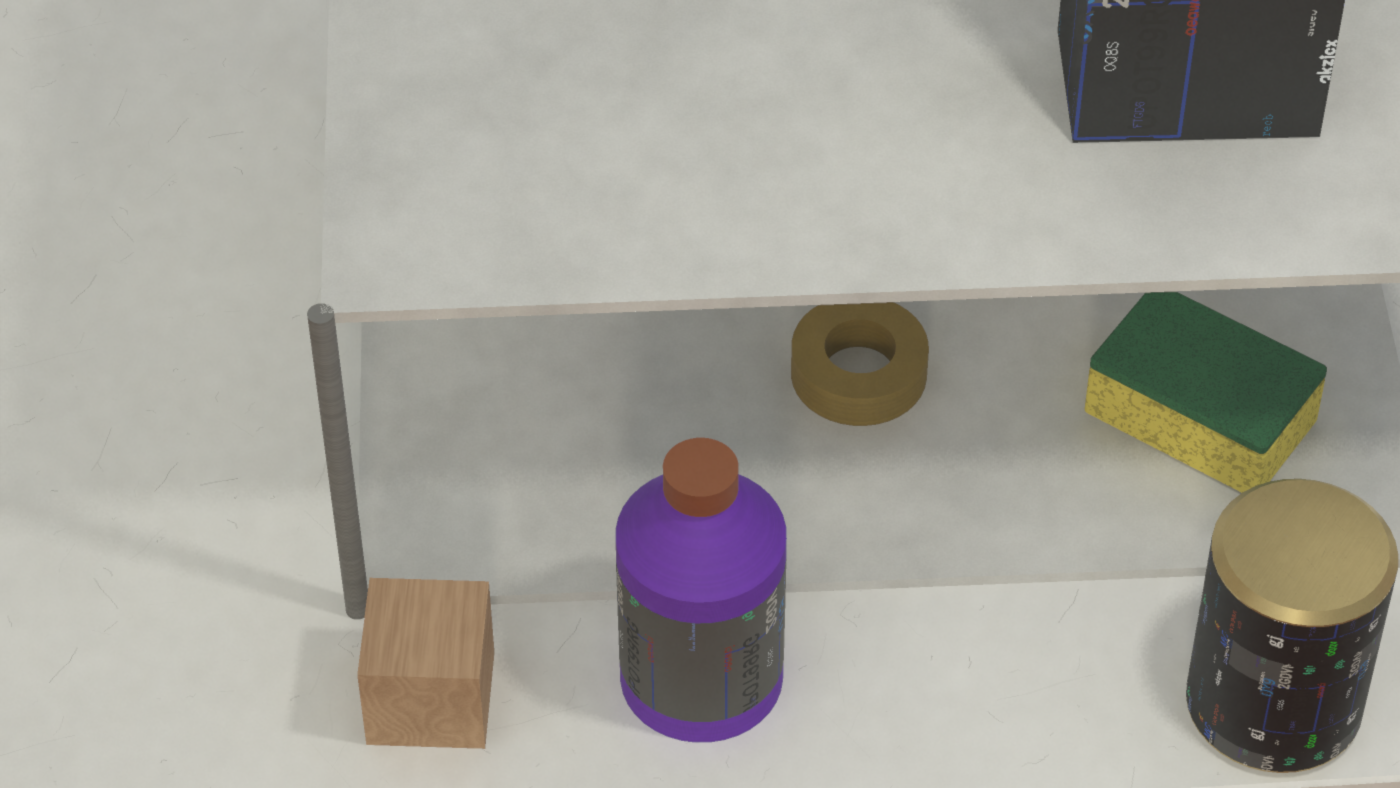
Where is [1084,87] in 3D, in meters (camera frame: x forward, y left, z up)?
(1.429, -0.153, 0.122)

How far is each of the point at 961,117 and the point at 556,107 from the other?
0.543 ft

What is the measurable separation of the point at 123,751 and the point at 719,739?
24.8 cm

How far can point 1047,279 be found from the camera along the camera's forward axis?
1.406 meters

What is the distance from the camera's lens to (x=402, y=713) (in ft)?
4.851

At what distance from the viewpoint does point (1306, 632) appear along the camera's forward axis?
4.618ft

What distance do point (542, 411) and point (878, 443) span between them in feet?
0.495

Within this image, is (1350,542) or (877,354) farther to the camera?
(877,354)

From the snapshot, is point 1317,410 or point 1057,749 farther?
point 1317,410

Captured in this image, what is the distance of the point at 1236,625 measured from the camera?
4.675 ft

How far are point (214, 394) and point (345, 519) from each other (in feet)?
0.531

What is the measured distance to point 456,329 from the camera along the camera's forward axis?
1638mm

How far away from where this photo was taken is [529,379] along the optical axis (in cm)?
161.8

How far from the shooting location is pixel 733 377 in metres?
1.619

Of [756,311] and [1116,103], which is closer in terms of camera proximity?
[1116,103]

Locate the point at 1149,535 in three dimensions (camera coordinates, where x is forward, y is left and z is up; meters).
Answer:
(1.560, -0.195, -0.062)

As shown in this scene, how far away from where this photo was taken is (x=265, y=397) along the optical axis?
5.315 ft
